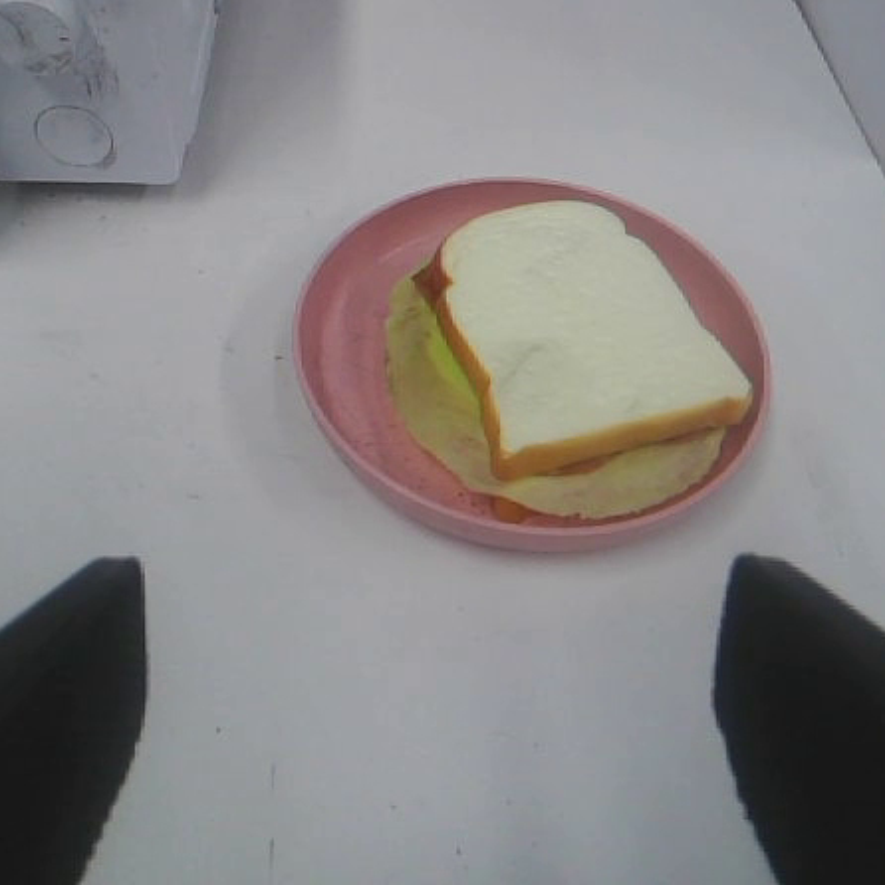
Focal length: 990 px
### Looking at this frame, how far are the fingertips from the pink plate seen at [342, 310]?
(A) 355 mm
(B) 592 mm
A

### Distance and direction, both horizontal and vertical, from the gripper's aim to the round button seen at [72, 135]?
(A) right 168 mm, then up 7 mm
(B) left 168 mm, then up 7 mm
B

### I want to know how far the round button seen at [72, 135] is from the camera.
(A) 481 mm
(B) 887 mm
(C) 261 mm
A

